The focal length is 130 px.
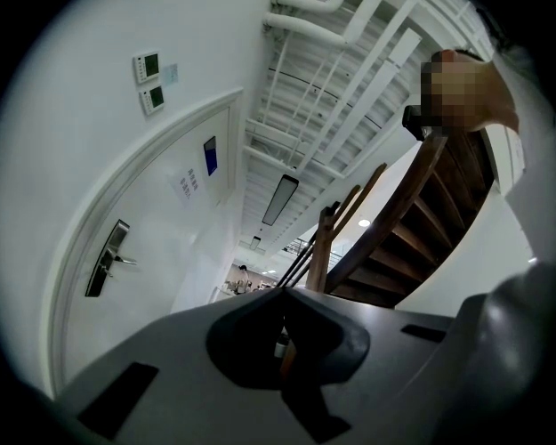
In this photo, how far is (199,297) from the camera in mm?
1939

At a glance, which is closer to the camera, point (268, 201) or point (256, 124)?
point (256, 124)

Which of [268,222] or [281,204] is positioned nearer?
[281,204]

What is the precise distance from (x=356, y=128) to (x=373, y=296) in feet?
6.165

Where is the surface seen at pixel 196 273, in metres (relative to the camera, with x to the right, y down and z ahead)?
(-1.007, 0.629, 1.445)

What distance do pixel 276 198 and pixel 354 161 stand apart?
1022 mm

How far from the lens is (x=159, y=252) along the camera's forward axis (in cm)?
64.8

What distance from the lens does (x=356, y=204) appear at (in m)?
1.187

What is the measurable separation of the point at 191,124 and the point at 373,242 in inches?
54.52

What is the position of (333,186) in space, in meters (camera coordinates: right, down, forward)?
(0.676, -0.444, 1.545)

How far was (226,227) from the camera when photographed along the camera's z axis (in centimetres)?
212.0

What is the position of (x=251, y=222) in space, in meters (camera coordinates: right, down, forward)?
(-0.675, -0.012, 3.348)

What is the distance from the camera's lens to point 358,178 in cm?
120.2

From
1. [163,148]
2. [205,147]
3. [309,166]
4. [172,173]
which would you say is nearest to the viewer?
[163,148]

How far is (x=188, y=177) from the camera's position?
2.250ft

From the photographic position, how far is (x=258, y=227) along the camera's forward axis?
11.405 ft

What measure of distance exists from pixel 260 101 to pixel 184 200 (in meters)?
1.149

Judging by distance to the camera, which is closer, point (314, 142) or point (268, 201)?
point (314, 142)

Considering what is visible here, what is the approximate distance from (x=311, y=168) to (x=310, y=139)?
1.342 ft

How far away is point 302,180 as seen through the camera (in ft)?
5.881

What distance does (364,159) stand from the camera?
1.021 m

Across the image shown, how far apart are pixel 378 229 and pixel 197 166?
1369 mm

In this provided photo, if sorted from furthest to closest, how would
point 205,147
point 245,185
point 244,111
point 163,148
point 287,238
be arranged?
point 287,238 → point 245,185 → point 244,111 → point 205,147 → point 163,148
